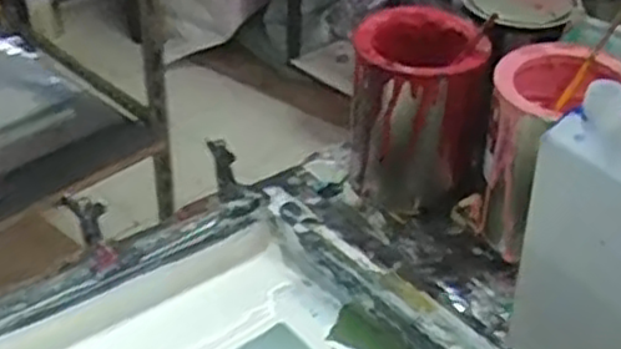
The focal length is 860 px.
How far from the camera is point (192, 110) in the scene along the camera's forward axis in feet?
7.97

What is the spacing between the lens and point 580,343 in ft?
1.80

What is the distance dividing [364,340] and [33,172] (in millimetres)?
1040

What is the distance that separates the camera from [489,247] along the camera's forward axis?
697mm

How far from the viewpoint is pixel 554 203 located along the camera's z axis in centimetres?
51.5

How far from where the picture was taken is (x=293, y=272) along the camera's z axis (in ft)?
2.19

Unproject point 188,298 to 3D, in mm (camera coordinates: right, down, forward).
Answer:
(-90, 93, 647)

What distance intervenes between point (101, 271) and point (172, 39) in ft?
6.47

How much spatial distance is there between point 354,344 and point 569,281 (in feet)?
0.54

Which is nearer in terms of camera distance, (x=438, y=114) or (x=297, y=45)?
(x=438, y=114)

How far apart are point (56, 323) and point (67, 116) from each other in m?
0.96

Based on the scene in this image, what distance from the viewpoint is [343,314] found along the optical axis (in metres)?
0.63

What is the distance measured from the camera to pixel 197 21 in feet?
8.13

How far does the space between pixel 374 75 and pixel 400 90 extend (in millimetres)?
29

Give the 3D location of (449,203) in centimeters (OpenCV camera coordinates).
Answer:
(12.0, 2.5, 73.6)

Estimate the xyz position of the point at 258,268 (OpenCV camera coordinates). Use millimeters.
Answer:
(-40, 73, 672)

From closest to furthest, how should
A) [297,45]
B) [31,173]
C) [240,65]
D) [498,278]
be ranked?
[498,278] < [31,173] < [297,45] < [240,65]

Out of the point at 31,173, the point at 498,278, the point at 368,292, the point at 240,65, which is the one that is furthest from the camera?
the point at 240,65

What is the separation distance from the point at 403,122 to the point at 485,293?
0.498 feet

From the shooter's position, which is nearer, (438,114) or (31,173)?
(438,114)

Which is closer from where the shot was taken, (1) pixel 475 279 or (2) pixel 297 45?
(1) pixel 475 279

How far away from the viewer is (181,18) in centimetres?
250.6

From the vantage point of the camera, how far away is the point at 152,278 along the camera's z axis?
2.045ft
